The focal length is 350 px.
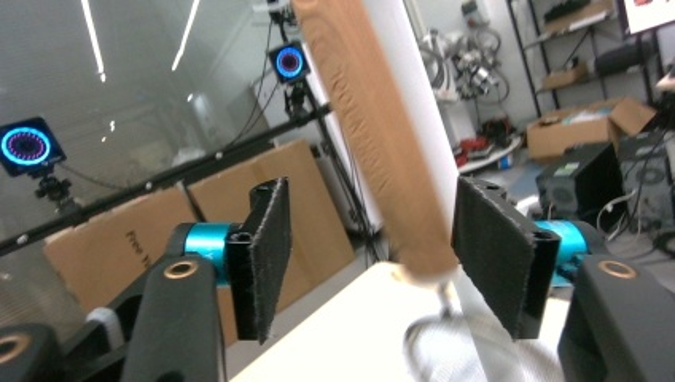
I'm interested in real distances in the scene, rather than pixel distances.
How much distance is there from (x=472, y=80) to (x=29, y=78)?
3.22 m

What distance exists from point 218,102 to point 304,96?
1.81m

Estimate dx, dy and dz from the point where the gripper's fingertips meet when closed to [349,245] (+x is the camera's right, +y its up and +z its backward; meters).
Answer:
(0.072, -0.357, -2.159)

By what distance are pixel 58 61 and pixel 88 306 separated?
70.98 inches

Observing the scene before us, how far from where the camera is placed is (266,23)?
9.828ft

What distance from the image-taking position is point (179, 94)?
2748 millimetres

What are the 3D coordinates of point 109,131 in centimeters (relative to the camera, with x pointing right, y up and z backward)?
(-169.0, 43.9, -254.6)

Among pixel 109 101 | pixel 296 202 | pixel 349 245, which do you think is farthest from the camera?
pixel 109 101

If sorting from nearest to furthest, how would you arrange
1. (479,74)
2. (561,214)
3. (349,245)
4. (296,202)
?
1. (561,214)
2. (296,202)
3. (349,245)
4. (479,74)

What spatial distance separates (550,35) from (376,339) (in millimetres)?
2825

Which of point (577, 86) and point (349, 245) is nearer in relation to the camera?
point (349, 245)

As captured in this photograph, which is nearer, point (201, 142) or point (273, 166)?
point (273, 166)

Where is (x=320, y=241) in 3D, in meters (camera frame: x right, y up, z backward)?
(-0.102, -0.317, -2.170)

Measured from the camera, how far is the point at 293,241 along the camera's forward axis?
208.9 cm

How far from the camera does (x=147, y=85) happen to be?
8.684 feet

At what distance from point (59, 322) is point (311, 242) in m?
1.97

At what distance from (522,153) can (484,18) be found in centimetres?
114.2

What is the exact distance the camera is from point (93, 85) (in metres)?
2.48

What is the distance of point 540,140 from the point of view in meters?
2.36

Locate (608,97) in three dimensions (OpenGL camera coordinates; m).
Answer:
(1.923, 0.656, -2.428)

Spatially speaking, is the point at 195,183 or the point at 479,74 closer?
the point at 195,183

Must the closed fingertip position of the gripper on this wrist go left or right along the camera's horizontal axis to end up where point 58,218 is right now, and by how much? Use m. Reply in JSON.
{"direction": "left", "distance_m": 0.807}

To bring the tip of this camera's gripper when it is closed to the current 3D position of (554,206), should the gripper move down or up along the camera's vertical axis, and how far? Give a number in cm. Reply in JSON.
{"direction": "down", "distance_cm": 6.1}

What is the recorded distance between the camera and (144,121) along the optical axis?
2.65 m

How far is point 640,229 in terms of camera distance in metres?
1.41

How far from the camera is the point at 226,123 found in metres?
2.91

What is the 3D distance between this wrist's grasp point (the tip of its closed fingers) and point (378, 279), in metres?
0.63
